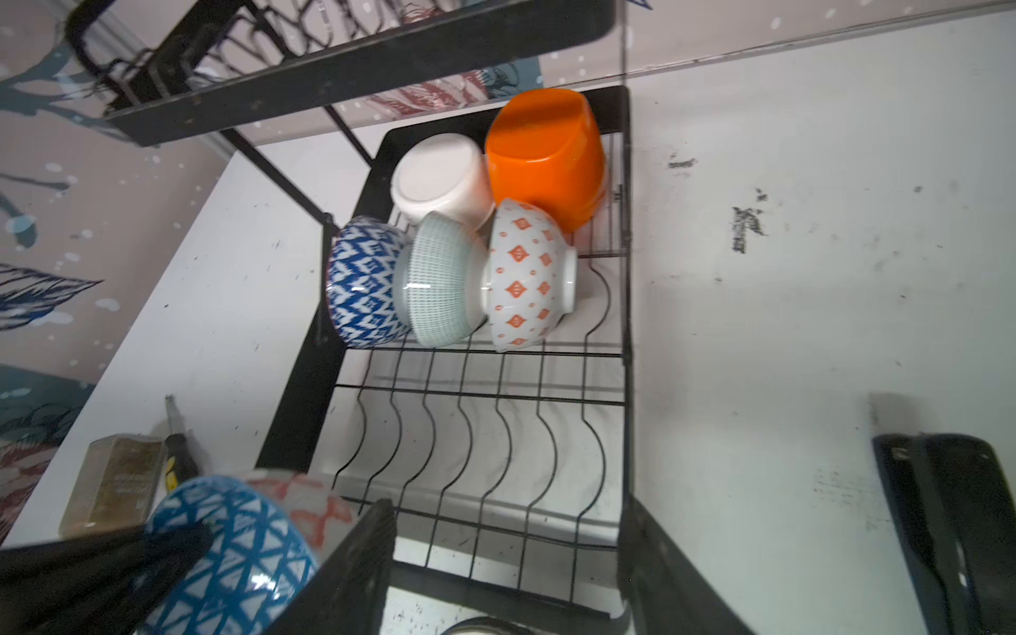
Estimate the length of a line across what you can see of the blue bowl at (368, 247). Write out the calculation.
Real size ≈ 10.7 cm
Opposite edges: (367, 217), (367, 347)
Apparent size = 347 − 217 = 130 px
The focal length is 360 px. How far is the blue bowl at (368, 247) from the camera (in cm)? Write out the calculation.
Distance = focal length × real size ÷ apparent size = 360 × 10.7 ÷ 130 = 29.6 cm
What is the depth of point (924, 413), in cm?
23.4
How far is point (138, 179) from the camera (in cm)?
60.1
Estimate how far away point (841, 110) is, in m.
0.341
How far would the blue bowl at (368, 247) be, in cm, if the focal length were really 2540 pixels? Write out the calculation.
Distance = focal length × real size ÷ apparent size = 2540 × 10.7 ÷ 130 = 209.1 cm
